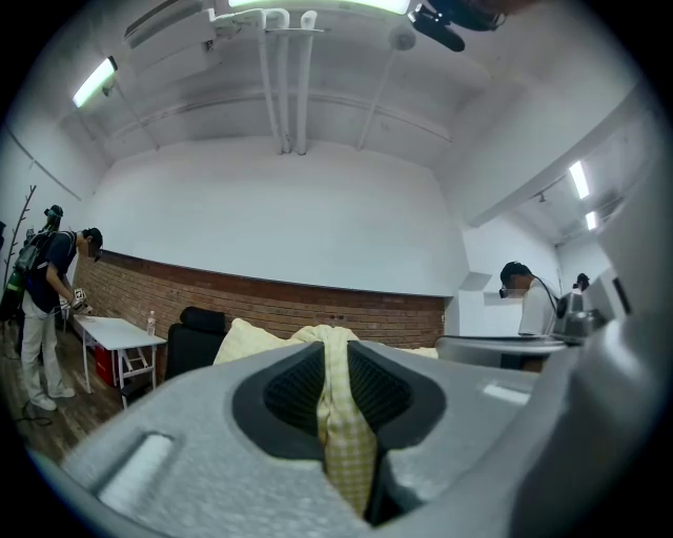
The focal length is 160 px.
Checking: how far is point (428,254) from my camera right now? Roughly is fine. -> Somewhere near 55 inches.
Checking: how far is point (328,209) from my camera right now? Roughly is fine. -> Somewhere near 53 inches.
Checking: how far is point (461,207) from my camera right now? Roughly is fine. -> Somewhere near 55 inches.
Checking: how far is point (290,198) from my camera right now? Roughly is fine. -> Somewhere near 52 inches.
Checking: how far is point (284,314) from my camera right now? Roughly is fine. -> Somewhere near 47 inches.
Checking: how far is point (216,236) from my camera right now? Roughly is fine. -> Somewhere near 44 inches.
